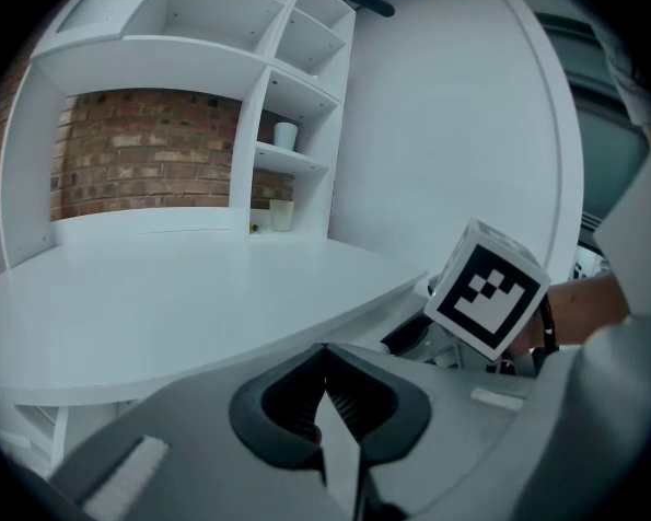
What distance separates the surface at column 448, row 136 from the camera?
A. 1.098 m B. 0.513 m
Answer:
B. 0.513 m
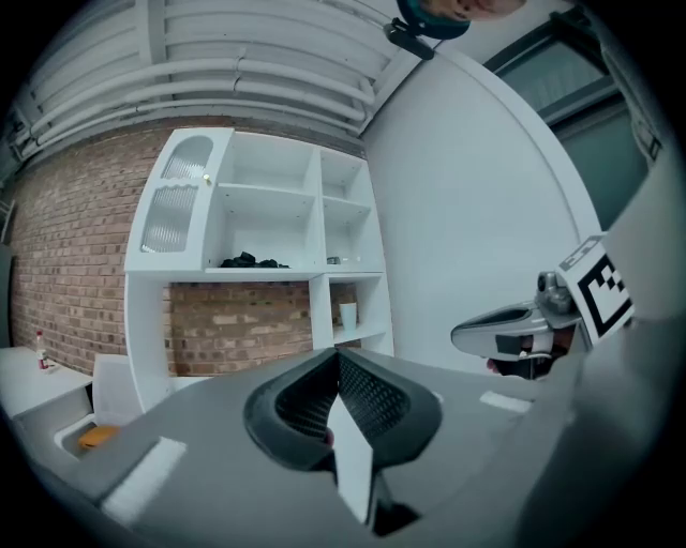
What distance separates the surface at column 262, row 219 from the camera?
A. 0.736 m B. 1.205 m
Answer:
A. 0.736 m
